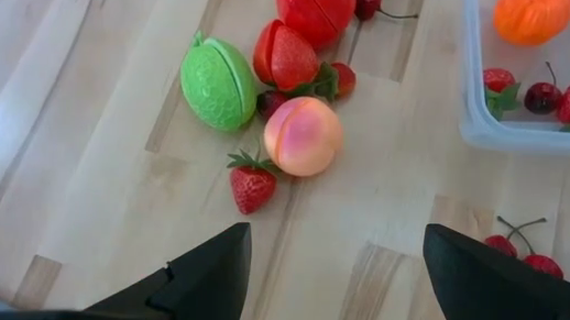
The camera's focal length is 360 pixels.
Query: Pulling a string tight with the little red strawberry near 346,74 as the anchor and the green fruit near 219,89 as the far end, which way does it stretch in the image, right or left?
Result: left
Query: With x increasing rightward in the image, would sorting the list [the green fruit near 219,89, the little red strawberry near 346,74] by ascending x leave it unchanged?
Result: yes
